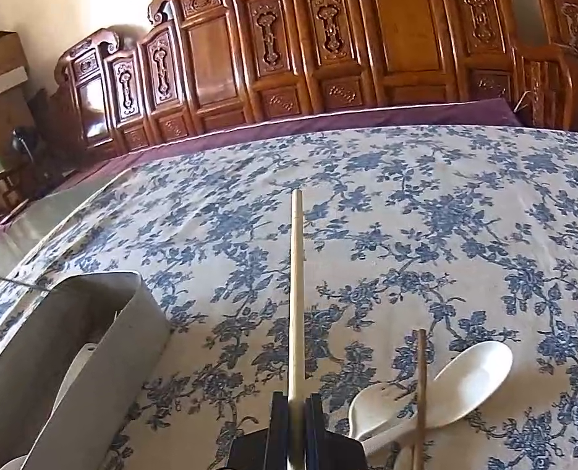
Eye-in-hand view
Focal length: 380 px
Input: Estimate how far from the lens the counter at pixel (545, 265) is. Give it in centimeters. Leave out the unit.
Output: 25.2
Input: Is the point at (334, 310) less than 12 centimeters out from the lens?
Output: no
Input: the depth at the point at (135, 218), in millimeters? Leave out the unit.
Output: 532
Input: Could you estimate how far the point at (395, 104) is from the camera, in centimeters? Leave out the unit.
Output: 116.1
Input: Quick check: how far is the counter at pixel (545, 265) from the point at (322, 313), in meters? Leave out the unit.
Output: 0.183
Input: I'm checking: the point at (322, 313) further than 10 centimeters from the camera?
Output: yes
